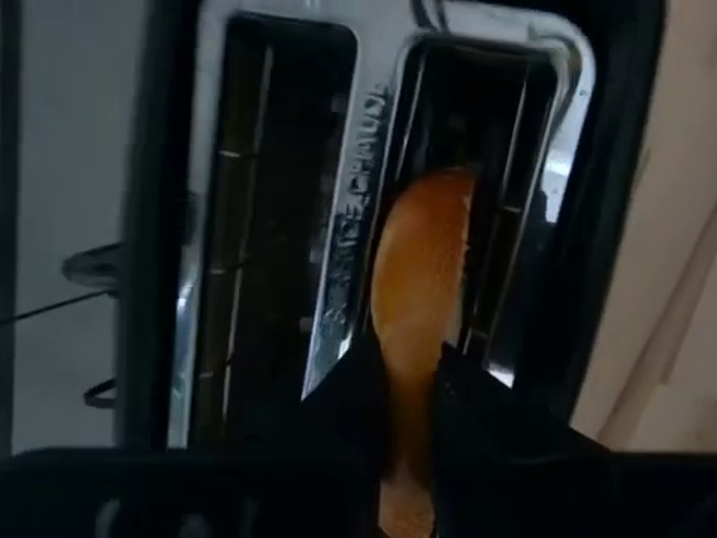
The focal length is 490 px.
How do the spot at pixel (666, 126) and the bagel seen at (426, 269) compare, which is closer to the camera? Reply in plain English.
For the spot at pixel (666, 126) versus the bagel seen at (426, 269), closer to the camera is the bagel seen at (426, 269).
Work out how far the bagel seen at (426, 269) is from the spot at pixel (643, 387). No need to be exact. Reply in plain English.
The actual distance between the bagel seen at (426, 269) and the spot at pixel (643, 387) is close to 220 millimeters.
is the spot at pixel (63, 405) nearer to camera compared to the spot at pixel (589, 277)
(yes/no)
No
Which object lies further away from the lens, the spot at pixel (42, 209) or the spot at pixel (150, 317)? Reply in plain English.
Looking at the spot at pixel (42, 209) and the spot at pixel (150, 317), the one further back is the spot at pixel (42, 209).
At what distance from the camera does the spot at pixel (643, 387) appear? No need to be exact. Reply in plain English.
Measured from the camera, the spot at pixel (643, 387) is 253 millimeters away.
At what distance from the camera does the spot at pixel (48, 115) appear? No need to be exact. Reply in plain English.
From the viewpoint of this photo, the spot at pixel (48, 115) is 1119 millimeters away.
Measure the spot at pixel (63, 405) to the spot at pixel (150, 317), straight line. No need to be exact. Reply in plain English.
From the spot at pixel (63, 405) to the spot at pixel (150, 317) it is 1408 millimeters.
